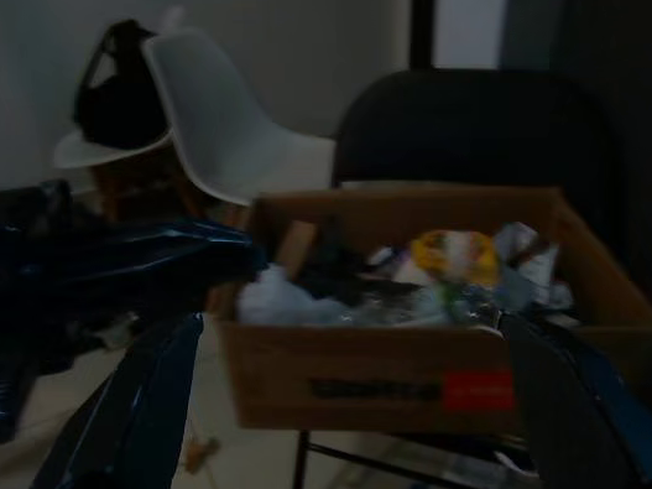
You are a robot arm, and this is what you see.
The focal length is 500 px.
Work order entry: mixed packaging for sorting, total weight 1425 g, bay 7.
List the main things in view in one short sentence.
In view are an open cardboard box of mixed items, white chairs, a dark chair back, a black bag and dark gripper parts.

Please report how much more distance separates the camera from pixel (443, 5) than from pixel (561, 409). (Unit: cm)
72.4

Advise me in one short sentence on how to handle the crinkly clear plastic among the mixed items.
Pinch it gently and lift it slowly, since thin plastic can slip, tear or snag on the things around it.

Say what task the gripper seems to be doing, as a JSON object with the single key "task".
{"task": "reaching toward an open container of mixed items, perhaps to pick something out or put something in"}

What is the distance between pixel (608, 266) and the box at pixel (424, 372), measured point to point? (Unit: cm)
23.3

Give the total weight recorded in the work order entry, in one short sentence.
The total weight recorded is 1425 g.

